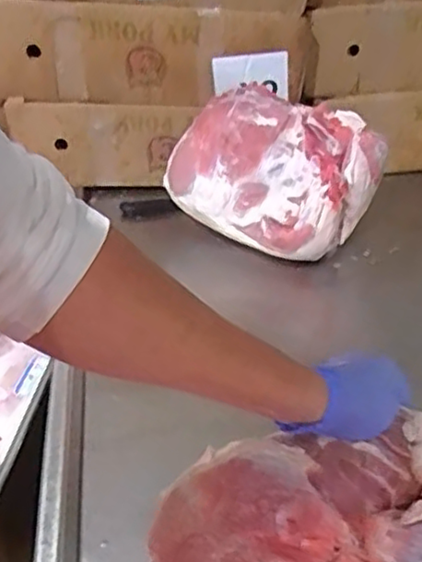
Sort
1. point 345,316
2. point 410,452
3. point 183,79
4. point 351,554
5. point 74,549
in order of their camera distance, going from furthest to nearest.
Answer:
point 183,79
point 345,316
point 74,549
point 410,452
point 351,554

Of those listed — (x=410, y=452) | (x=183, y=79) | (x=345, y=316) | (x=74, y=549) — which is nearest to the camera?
(x=410, y=452)

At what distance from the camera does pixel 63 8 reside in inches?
45.81

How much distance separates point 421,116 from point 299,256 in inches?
19.54

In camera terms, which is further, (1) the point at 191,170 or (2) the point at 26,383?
(2) the point at 26,383

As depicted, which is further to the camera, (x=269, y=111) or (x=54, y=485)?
(x=269, y=111)

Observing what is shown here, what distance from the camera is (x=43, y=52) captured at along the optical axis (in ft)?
3.942

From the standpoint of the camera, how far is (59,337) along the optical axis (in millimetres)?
443

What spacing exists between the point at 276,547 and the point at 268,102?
0.820 m

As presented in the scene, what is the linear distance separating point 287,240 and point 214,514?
0.622 metres

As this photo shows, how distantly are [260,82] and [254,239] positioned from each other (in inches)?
13.07

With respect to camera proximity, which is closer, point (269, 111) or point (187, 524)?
point (187, 524)

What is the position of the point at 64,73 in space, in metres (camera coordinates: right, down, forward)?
(-0.262, -0.370, 1.218)

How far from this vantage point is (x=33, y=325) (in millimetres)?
429

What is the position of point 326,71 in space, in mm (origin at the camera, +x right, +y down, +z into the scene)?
(237, -425, 1369)

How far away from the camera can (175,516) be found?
493mm

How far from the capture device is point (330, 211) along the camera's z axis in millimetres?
1028

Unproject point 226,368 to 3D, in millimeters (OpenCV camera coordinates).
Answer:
(11, 63, 467)

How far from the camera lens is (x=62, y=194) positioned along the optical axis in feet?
1.332

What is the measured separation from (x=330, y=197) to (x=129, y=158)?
1.478ft

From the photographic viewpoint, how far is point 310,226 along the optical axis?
3.376ft

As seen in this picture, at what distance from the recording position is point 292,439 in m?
0.540

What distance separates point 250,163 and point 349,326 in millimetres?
305
